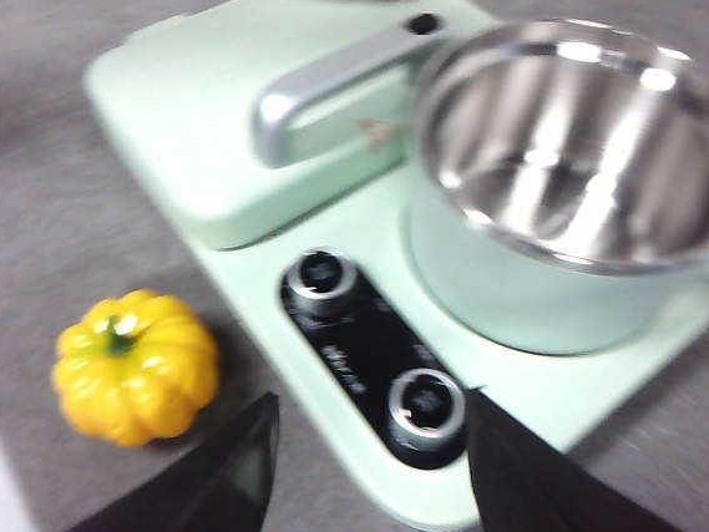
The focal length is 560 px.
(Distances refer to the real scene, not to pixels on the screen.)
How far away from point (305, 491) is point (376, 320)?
0.330ft

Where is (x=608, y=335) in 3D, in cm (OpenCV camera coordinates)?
(12.5, 3.4, 27.4)

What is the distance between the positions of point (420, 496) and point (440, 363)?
66mm

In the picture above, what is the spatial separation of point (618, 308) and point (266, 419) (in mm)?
197

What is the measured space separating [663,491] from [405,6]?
349mm

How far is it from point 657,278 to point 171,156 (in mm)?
256

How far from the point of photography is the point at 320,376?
282 mm

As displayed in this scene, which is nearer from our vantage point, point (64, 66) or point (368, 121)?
point (368, 121)

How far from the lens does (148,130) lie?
33.6 centimetres

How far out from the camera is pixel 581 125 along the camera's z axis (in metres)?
0.308

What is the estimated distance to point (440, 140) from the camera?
0.968 ft

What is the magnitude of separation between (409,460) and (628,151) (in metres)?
0.197

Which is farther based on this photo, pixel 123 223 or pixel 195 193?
pixel 123 223

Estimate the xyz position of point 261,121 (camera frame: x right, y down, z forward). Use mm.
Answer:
(-49, -76, 297)

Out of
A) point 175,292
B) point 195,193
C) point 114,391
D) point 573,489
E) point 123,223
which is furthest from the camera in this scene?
point 123,223

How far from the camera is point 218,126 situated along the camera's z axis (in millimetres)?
333

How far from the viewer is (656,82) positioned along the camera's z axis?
279 mm

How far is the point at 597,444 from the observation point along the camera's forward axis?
1.042 ft

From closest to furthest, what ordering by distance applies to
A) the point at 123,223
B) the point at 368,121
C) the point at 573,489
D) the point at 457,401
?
the point at 573,489 → the point at 457,401 → the point at 368,121 → the point at 123,223

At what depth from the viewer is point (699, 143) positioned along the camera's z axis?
0.881 ft

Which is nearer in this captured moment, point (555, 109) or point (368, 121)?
point (555, 109)

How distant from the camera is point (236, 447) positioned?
9.5 centimetres

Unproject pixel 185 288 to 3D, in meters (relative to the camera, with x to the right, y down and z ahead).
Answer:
(-0.112, 0.015, 0.377)
